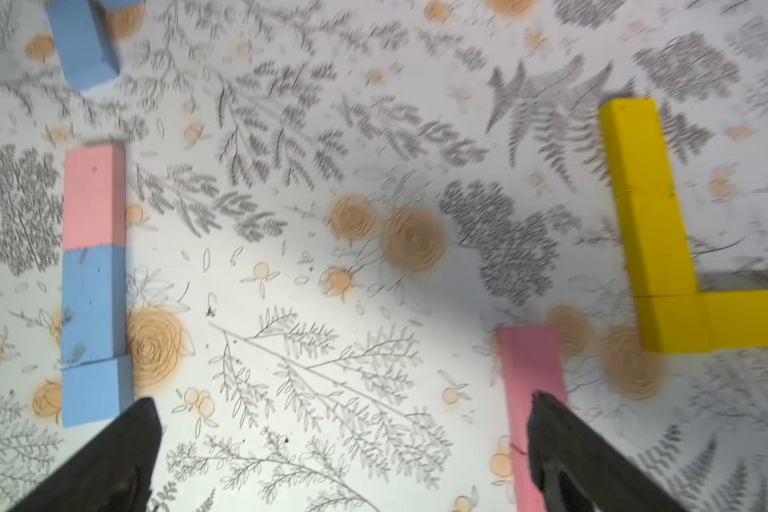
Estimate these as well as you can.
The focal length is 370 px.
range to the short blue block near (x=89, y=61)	25.3cm
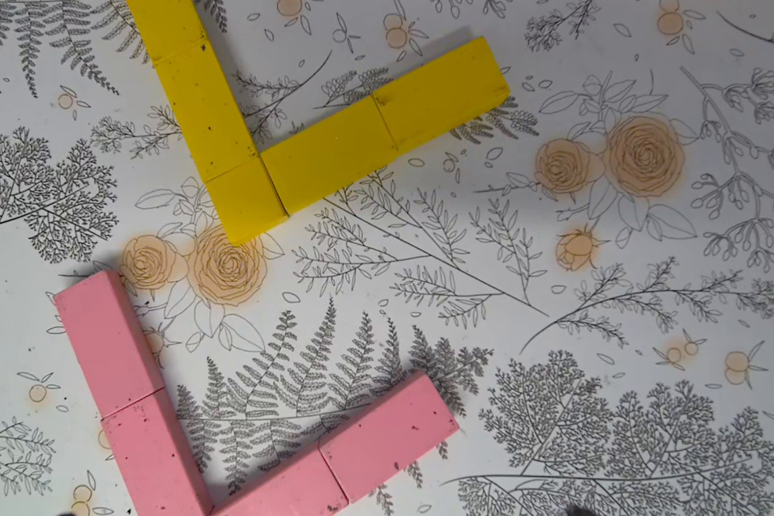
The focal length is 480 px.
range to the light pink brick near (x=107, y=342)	23.3cm
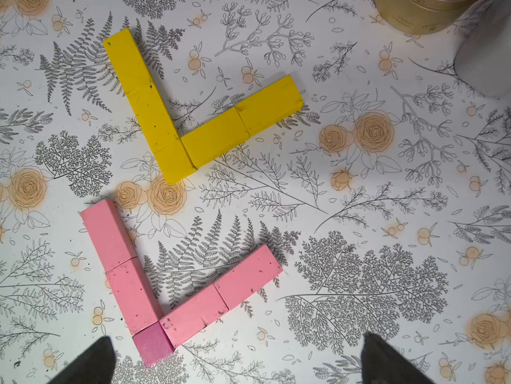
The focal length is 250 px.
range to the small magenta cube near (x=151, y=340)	23.5cm
